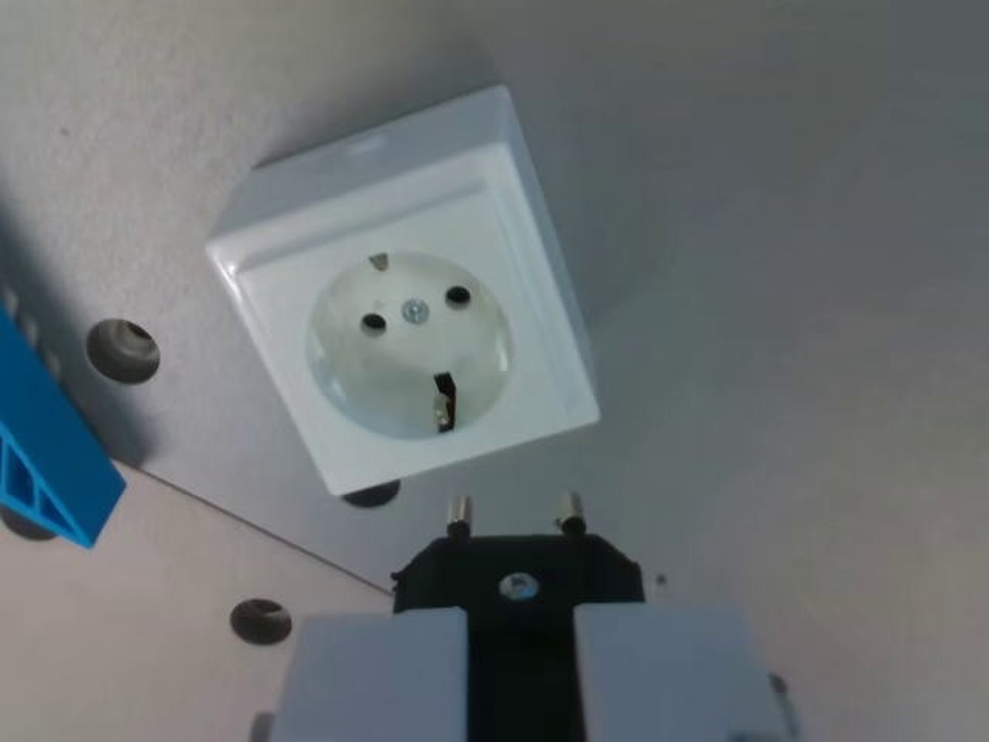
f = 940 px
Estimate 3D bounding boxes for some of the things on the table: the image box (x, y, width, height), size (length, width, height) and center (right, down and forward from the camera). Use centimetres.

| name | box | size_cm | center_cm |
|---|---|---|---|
| white power socket | [207, 87, 393, 408] | [6.0, 6.0, 5.0] | [-1.5, -1.9, 20.1] |

